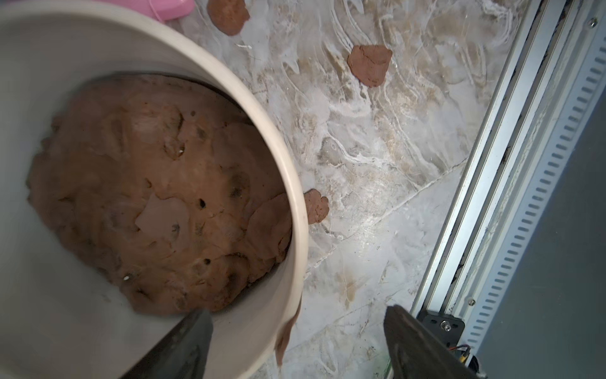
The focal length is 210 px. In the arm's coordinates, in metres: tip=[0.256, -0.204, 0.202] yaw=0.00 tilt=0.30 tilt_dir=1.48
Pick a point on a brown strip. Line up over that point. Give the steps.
Brown strip: at (284, 338)
Spot straight below the gripper: (298, 295)
Offset right in the image: about -0.008 m
Offset up in the image: about -0.025 m
Image right, in the arm's axes = (cos(yaw), sin(yaw)) = (cos(0.00), sin(0.00)) = (1.000, 0.000)
Image up, in the arm's axes = (-sin(yaw), cos(yaw)) = (0.000, 1.000)
Move = offset right * image right + offset up * image up = -0.008 * (1.000, 0.000) + (-0.025) * (0.000, 1.000) = (-0.008, -0.025) m
Target = tip + move = (0.256, -0.204) + (-0.008, -0.025) = (0.248, -0.229) m
Length of the move = sqrt((-0.008)^2 + (-0.025)^2) = 0.026 m
Lined up before the move (within 0.02 m)? 0.026 >= 0.02, so no
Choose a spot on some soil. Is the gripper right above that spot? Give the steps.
Soil: at (147, 197)
Spot straight below the gripper: (298, 295)
Offset right in the image: about -0.108 m
Offset up in the image: about 0.041 m
Image right, in the arm's axes = (cos(yaw), sin(yaw)) = (cos(0.00), sin(0.00)) = (1.000, 0.000)
Image up, in the arm's axes = (-sin(yaw), cos(yaw)) = (0.000, 1.000)
Move = offset right * image right + offset up * image up = -0.108 * (1.000, 0.000) + 0.041 * (0.000, 1.000) = (-0.108, 0.041) m
Target = tip + move = (0.256, -0.204) + (-0.108, 0.041) = (0.148, -0.163) m
Length of the move = sqrt((-0.108)^2 + 0.041^2) = 0.116 m
Lined up (within 0.02 m)? 0.116 >= 0.02, so no
